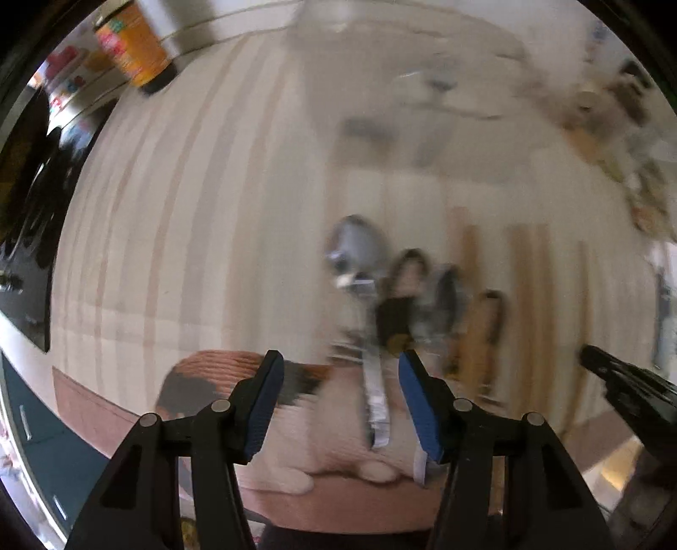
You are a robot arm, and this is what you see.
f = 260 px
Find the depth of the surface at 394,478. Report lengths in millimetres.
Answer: Relative to the camera, the surface at 394,478 sits at a depth of 142 mm.
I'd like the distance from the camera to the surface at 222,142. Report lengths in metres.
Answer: In camera coordinates, the surface at 222,142 has a depth of 0.166 m.
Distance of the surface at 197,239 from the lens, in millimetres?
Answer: Measured from the camera, the surface at 197,239 is 153 mm away.
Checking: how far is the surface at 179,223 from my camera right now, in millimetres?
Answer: The surface at 179,223 has a depth from the camera of 153 mm.
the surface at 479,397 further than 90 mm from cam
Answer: yes
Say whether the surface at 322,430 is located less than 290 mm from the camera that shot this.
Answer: yes
